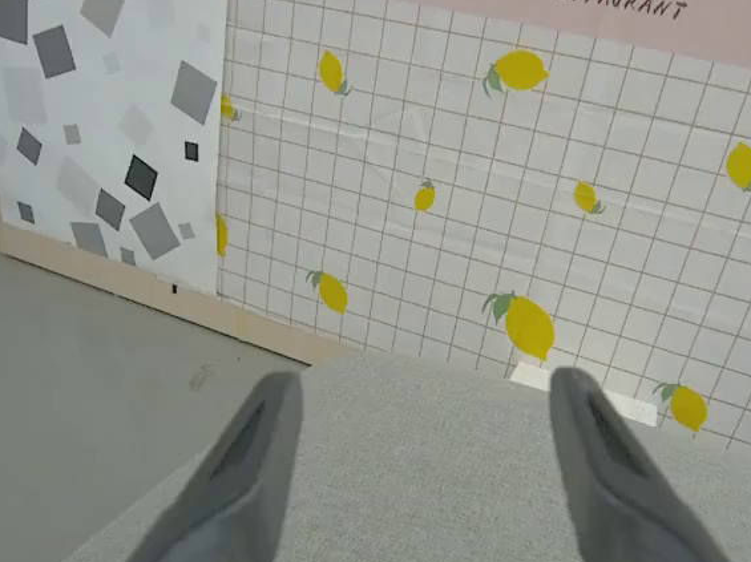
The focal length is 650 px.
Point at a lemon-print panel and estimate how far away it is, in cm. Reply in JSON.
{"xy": [681, 223], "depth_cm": 87.4}
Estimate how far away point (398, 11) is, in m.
0.91
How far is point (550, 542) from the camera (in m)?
0.34
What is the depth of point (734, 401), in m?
0.93
